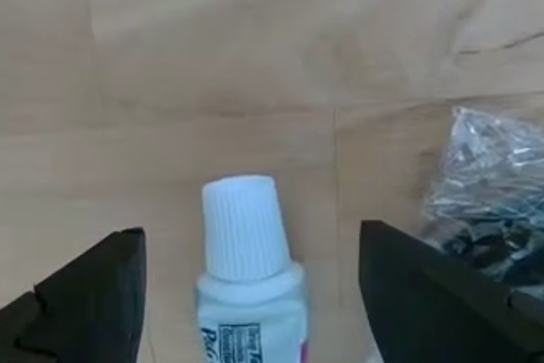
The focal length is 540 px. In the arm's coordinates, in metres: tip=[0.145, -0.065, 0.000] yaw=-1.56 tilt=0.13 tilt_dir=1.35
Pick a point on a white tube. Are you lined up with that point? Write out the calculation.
White tube: pixel (248, 315)
Going straight down, the gripper lands at: (248, 239)
Offset right in the image: about 0.001 m
Offset up in the image: about -0.009 m
Image right, in the arm's axes = (cos(yaw), sin(yaw)) = (cos(-1.56), sin(-1.56)) = (0.011, -1.000)
Image up, in the arm's axes = (-sin(yaw), cos(yaw)) = (1.000, 0.011)
Move = offset right * image right + offset up * image up = 0.001 * (0.011, -1.000) + (-0.009) * (1.000, 0.011) = (-0.009, -0.001) m
Target = tip + move = (0.145, -0.065) + (-0.009, -0.001) = (0.136, -0.066) m
Length of the move = sqrt((-0.009)^2 + (-0.001)^2) = 0.009 m
Lined up (within 0.02 m)? 0.009 < 0.02, so yes
